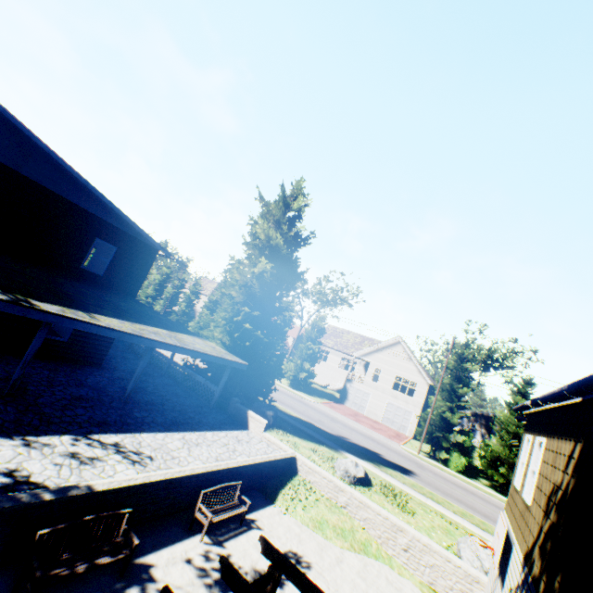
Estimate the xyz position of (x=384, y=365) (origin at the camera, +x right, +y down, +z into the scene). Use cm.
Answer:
(1183, 923, 3966)

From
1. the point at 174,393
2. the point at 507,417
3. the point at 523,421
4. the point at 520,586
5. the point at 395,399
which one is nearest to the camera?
the point at 520,586

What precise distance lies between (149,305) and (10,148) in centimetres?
5339

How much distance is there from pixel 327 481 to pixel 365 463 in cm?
616

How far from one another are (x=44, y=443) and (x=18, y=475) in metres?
1.55

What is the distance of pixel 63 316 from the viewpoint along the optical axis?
9531 mm

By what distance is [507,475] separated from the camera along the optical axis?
25.5 metres

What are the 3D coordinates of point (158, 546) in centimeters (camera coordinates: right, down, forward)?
(-343, 622, 739)

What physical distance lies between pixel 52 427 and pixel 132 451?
2342mm

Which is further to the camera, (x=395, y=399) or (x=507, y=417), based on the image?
(x=395, y=399)

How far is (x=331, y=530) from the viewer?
432 inches

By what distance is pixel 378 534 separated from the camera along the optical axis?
1135 centimetres

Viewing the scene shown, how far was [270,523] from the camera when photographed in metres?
10.1

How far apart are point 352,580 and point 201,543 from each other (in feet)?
15.8

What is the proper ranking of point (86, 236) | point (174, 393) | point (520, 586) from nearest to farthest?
point (520, 586)
point (86, 236)
point (174, 393)

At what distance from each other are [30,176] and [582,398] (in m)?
18.1

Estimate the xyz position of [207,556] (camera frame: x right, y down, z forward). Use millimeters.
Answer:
(-2318, 6739, 7688)

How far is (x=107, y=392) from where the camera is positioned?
12844mm

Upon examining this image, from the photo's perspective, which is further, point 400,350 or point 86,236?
point 400,350

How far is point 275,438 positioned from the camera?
48.6ft

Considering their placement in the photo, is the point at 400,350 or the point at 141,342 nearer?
the point at 141,342

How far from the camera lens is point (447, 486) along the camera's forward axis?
21.0 m

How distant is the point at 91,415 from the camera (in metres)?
10.3
